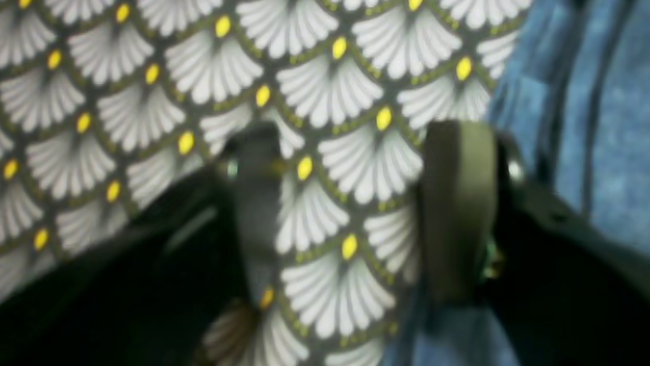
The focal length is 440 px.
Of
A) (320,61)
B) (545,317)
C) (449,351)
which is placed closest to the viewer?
(545,317)

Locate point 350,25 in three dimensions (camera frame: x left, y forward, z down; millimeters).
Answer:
(-8, 138, -50)

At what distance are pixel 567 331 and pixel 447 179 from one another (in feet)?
0.118

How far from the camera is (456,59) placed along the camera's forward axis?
0.129 m

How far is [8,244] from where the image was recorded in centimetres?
14.8

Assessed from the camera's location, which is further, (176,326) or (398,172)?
(398,172)

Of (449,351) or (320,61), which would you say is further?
(320,61)

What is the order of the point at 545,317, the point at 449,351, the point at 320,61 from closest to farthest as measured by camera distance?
the point at 545,317, the point at 449,351, the point at 320,61

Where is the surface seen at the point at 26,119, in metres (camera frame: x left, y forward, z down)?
(0.100, 0.155, -0.021)

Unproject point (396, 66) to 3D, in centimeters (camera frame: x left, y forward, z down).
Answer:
(-2.2, 13.3, -3.6)

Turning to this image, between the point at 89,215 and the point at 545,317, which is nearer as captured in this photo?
the point at 545,317

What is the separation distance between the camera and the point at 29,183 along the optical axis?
0.492 ft

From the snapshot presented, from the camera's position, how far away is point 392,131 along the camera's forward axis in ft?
0.425

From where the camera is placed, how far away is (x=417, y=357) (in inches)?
4.46

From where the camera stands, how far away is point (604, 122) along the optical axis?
11.4 centimetres

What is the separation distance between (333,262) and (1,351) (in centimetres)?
8.3

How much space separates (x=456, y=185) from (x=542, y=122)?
2.07 inches

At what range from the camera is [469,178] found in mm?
85

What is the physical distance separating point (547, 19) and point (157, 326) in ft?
0.423

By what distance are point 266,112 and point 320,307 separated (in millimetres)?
61

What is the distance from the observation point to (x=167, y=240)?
7.9 centimetres

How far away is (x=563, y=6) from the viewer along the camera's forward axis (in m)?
0.125
